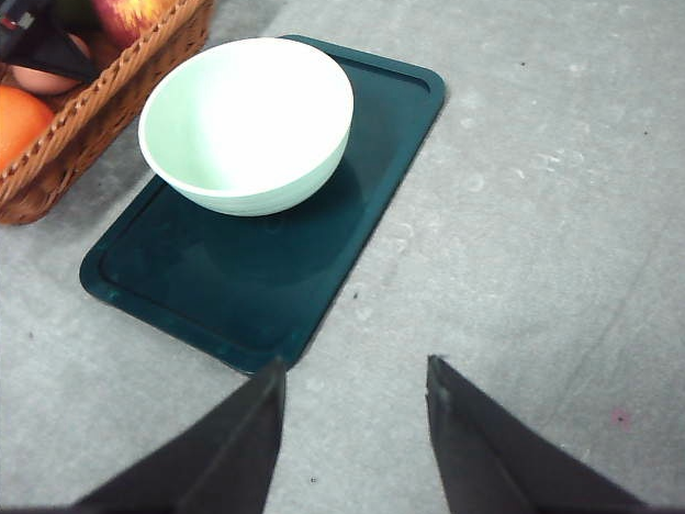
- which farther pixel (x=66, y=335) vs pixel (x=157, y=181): pixel (x=157, y=181)
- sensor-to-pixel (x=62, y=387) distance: 11.8 in
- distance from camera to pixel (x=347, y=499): 10.0 in
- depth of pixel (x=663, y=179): 13.0 in
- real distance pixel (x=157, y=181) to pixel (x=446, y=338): 9.2 in
